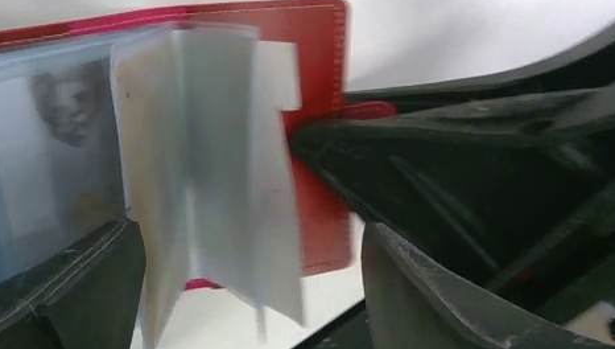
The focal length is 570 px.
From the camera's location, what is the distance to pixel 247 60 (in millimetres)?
166

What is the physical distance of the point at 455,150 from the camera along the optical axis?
17.7 cm

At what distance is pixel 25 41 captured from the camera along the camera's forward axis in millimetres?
149

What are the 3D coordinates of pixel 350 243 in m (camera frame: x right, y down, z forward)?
(0.016, 0.027, 0.227)

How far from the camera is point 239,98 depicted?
170mm

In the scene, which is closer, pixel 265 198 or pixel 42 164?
pixel 42 164

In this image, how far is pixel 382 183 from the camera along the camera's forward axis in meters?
0.19

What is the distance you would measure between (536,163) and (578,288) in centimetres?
3.8

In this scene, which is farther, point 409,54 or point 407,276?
point 409,54

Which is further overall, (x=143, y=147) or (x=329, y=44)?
(x=329, y=44)

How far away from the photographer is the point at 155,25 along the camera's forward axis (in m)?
0.17

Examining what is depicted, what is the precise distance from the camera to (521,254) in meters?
0.18

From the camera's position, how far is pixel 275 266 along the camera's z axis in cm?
18.7

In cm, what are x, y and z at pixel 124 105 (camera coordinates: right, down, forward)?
(-4.9, -1.9, 15.0)

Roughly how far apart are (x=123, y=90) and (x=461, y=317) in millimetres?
106

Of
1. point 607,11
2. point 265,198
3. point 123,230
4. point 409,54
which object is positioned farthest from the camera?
point 607,11

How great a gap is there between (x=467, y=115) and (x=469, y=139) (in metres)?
0.02

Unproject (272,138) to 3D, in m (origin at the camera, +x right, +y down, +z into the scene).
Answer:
(-0.011, -0.011, 0.176)

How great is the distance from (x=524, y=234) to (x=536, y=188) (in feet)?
0.05

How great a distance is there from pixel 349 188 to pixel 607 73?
9.3cm

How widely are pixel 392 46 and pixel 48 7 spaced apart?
0.15 meters

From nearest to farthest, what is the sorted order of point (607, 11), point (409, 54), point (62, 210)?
point (62, 210), point (409, 54), point (607, 11)

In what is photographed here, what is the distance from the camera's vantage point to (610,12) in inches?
16.35
